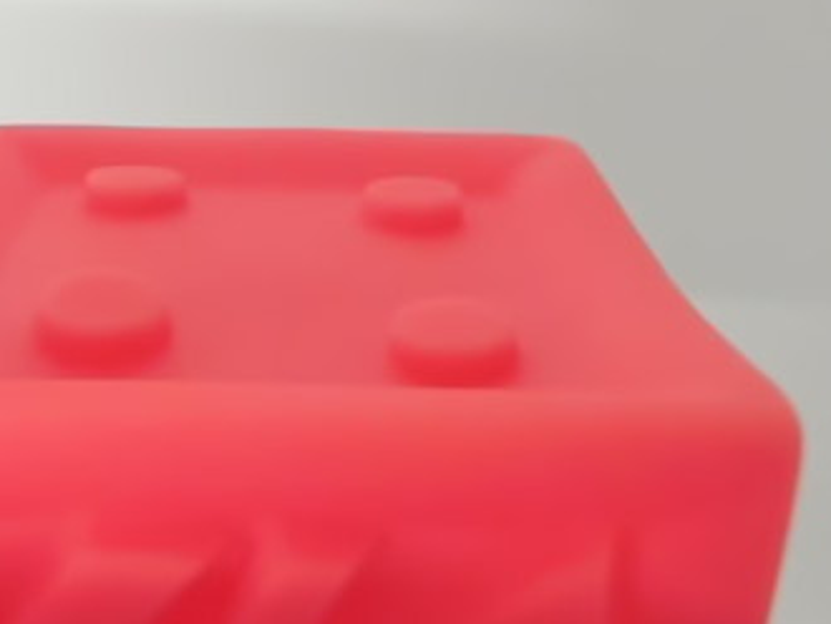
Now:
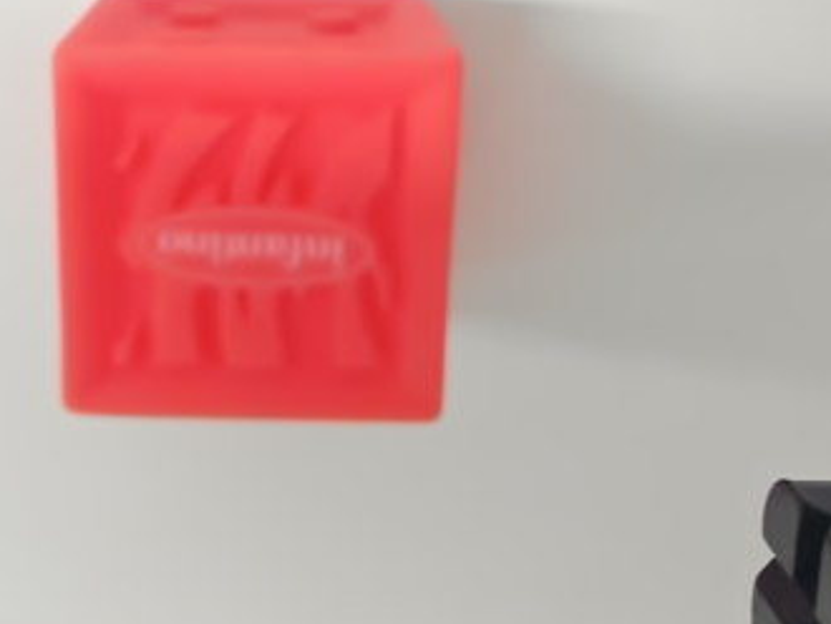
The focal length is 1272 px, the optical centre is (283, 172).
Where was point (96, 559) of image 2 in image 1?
hidden
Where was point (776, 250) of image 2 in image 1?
out of view
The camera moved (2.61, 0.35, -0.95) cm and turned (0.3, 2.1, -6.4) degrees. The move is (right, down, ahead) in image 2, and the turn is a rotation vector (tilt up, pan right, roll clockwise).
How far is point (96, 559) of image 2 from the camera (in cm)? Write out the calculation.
Same point in image 1: hidden, so can't triangulate
Estimated depth ≈ 24.6 cm
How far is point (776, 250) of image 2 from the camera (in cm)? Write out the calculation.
Same point in image 1: out of view, so can't triangulate
Estimated depth ≈ 22.8 cm
